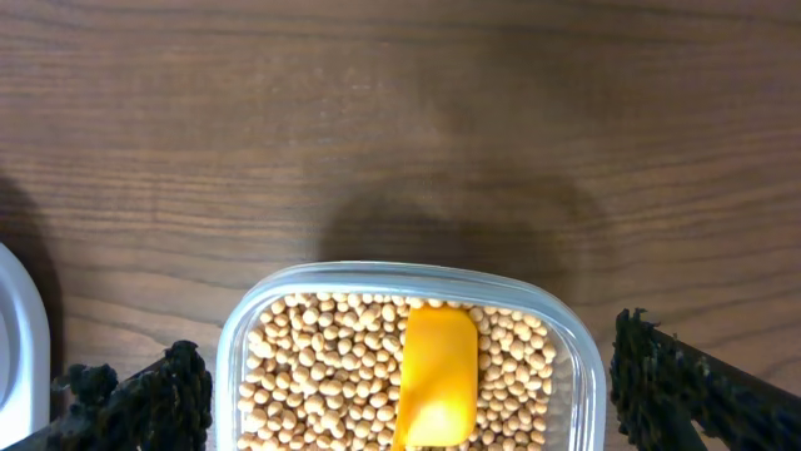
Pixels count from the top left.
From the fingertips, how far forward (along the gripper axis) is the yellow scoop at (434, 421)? 0.042 m
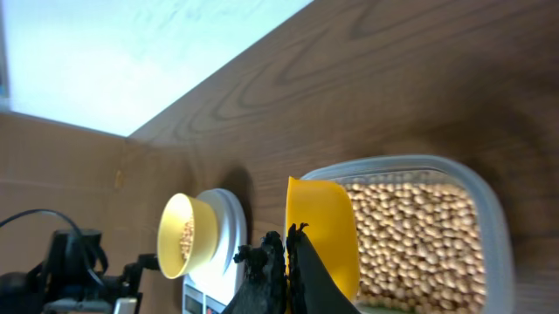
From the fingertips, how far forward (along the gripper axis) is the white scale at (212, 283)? 0.231 m
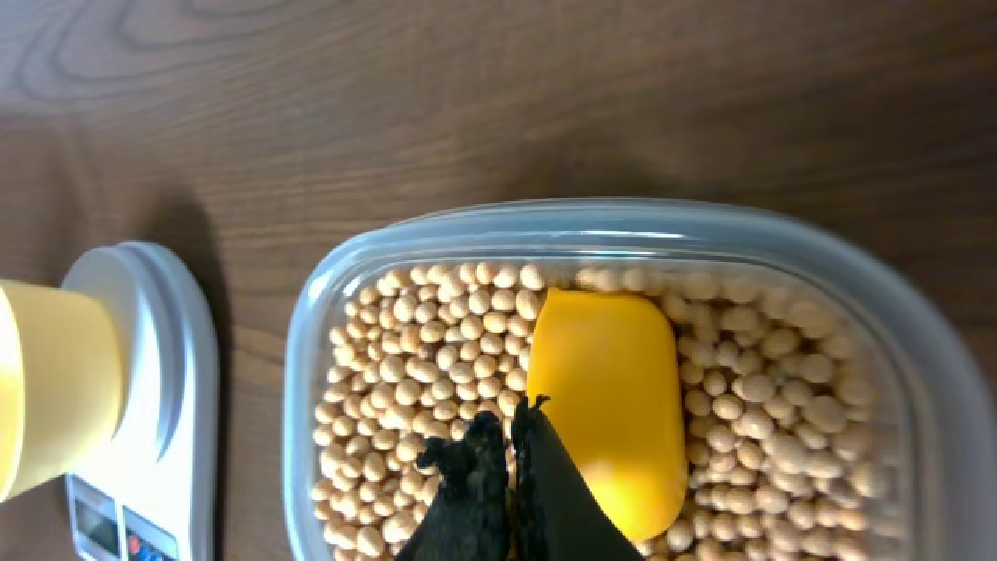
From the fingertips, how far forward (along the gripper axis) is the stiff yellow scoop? 0.019 m
